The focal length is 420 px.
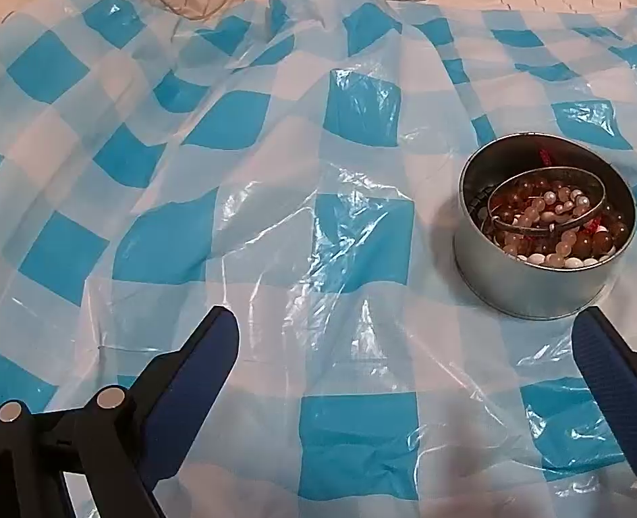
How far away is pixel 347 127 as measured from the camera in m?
0.26

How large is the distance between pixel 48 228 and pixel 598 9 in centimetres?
72.4

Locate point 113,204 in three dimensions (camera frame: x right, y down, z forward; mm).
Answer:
(-153, -33, 280)

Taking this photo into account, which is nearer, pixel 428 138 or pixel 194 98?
pixel 428 138

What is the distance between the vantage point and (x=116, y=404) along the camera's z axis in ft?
0.25

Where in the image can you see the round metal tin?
[544, 259]

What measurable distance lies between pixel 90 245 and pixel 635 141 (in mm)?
405

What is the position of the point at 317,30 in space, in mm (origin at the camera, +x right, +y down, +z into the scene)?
(-8, -205, 339)

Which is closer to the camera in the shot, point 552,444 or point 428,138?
point 552,444

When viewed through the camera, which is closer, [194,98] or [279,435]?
[279,435]

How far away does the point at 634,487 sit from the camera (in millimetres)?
125

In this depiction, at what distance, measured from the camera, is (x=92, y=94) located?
28.3 cm

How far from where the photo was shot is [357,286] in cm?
21.0

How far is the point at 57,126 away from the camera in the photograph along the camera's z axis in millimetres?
252

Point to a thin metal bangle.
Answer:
[548,194]

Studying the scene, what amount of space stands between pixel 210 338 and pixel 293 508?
9.8cm

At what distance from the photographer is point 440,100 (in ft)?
0.91

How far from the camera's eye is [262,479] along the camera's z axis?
0.552ft

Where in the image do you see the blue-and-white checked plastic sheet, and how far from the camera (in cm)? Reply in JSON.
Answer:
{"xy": [244, 228], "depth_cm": 21.7}

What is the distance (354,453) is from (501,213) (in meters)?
0.15
